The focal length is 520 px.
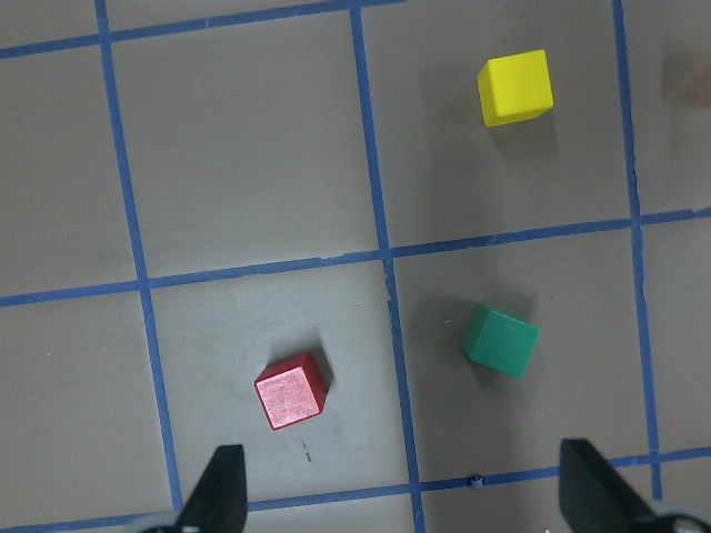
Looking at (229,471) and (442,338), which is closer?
(229,471)

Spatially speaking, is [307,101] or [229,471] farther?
[307,101]

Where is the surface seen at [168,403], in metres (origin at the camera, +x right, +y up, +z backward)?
(-0.197, -0.139, -0.521)

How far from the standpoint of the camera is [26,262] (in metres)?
0.507

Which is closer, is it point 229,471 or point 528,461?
point 229,471

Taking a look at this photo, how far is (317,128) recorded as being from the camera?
0.488 metres

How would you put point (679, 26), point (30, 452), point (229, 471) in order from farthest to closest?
point (30, 452)
point (679, 26)
point (229, 471)

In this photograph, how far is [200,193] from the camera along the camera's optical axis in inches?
19.56

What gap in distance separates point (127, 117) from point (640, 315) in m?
0.528

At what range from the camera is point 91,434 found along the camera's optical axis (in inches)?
20.69

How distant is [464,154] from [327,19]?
177mm

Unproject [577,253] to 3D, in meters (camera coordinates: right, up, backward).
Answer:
(0.204, 0.011, -0.499)

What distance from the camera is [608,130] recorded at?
485 millimetres

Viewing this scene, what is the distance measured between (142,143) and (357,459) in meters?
0.373

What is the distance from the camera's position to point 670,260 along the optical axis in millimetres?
499

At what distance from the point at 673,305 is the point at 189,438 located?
49.7cm

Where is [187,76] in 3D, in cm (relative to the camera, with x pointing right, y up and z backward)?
(-16.5, 17.6, -48.3)

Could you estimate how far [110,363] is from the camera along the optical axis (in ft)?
1.695

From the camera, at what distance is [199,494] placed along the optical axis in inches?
4.52

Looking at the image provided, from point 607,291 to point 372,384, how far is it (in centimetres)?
24.6

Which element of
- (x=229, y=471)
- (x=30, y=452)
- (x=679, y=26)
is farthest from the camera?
(x=30, y=452)

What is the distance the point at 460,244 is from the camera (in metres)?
0.500

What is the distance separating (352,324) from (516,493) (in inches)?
9.46
